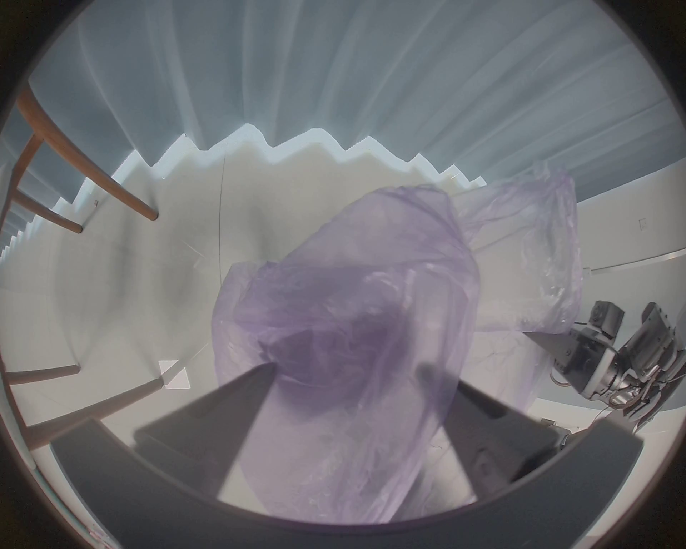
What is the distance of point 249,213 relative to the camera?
435mm

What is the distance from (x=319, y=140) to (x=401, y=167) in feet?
1.070

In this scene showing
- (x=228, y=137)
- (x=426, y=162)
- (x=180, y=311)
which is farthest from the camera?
(x=426, y=162)

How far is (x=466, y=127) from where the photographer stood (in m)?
0.409

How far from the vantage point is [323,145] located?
20.03 inches

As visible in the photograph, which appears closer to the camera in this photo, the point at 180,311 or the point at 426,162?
the point at 180,311

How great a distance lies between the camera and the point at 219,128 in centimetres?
34.8

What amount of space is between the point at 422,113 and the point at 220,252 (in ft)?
2.099

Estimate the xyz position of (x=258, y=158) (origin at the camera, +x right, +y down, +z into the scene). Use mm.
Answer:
(-249, -341, 460)

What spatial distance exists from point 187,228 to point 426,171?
2.710 feet

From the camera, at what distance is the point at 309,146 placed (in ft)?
1.705

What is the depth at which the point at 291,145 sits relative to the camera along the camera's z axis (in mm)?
498

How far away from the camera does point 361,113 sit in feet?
1.220

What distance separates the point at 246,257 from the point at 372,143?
544 millimetres

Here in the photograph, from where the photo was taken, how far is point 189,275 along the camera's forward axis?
0.364m

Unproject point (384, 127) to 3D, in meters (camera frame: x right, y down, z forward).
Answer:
(0.127, -0.446, 0.462)

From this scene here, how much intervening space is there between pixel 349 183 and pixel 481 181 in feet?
2.359

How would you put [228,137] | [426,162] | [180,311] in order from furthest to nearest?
[426,162] > [228,137] > [180,311]

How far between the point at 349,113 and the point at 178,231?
20.39 inches

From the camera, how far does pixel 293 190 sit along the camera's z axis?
48.4 centimetres

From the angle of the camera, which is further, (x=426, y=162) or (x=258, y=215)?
(x=426, y=162)

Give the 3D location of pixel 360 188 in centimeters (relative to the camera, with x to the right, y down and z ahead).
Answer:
(5.5, -27.5, 55.9)

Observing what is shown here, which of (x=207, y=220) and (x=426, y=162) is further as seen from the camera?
(x=426, y=162)
